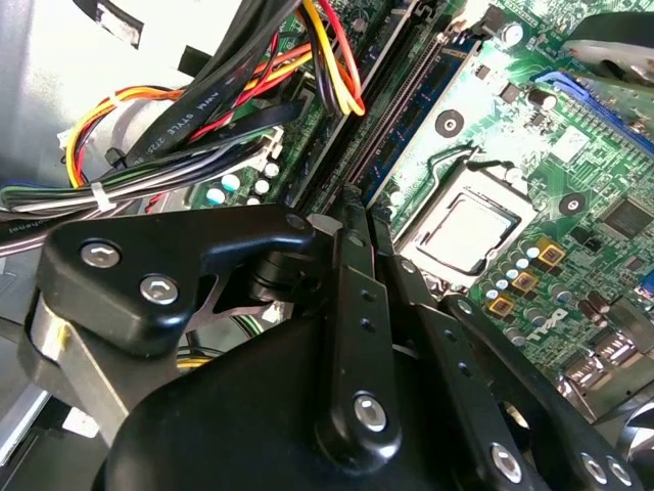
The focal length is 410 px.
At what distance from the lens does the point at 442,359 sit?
0.084 metres

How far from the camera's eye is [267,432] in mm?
61

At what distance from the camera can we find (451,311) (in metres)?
0.116

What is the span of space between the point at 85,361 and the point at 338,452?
43mm

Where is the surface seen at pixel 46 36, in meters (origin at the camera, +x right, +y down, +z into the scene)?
(-0.115, -0.086, 0.166)

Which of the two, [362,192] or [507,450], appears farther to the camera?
[362,192]

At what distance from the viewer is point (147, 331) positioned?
0.066m

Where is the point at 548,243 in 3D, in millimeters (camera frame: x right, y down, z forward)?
(108, 0, 196)

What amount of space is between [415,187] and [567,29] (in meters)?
0.081

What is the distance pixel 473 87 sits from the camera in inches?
6.32

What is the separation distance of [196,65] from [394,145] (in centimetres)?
8.3

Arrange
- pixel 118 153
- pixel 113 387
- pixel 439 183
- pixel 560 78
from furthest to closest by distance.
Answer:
pixel 439 183 → pixel 560 78 → pixel 118 153 → pixel 113 387

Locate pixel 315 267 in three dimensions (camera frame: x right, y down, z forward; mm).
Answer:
(-3, 7, 112)

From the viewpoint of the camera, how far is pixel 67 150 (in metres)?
0.161

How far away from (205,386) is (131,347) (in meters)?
0.015

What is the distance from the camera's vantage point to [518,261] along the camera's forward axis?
7.74 inches

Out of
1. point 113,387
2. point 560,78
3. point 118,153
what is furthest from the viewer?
point 560,78

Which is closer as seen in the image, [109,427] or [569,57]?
[109,427]

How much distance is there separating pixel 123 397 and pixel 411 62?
144 mm

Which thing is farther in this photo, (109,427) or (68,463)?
(68,463)

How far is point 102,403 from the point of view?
63 mm

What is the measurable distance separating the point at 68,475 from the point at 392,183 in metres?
0.210

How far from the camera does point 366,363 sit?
0.243ft
